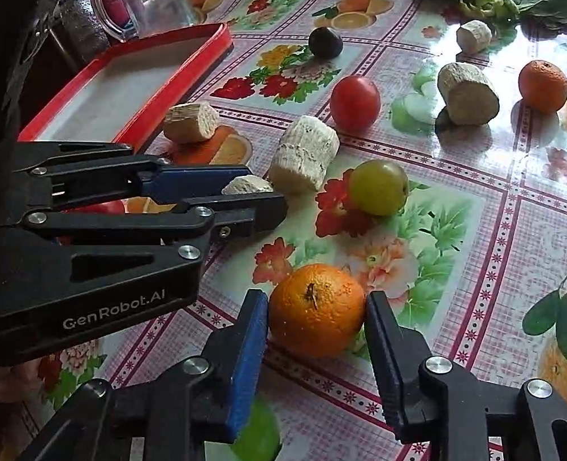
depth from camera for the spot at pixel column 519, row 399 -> 63 millimeters
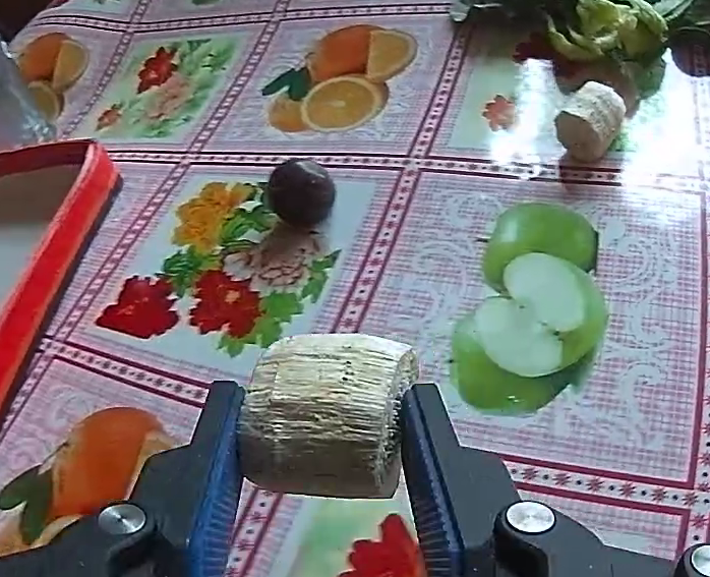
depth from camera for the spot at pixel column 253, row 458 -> 109 millimeters
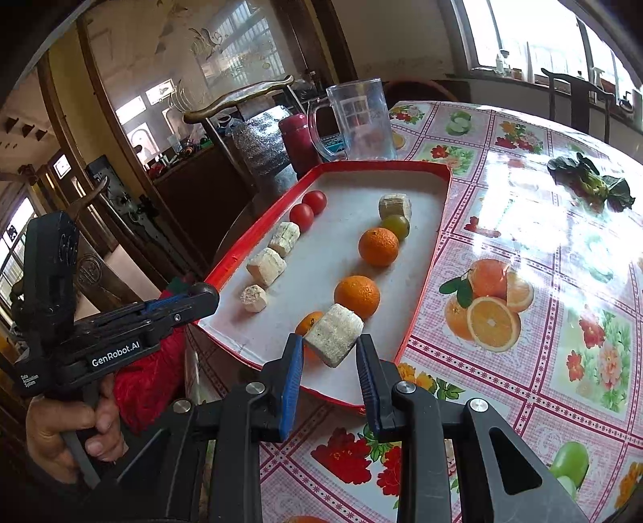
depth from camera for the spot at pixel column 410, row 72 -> 1193 millimeters
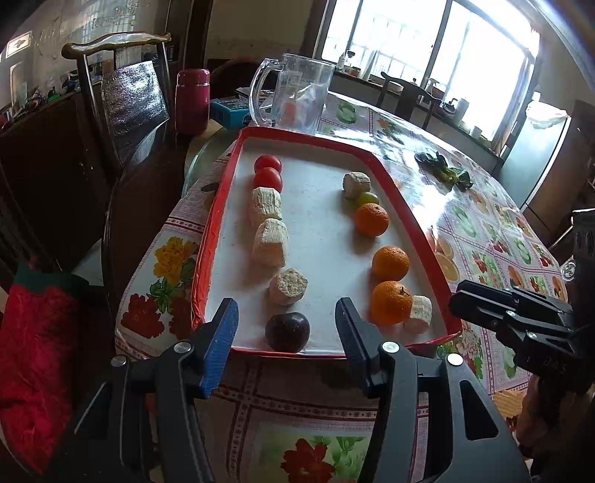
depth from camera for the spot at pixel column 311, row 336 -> 151 millimeters
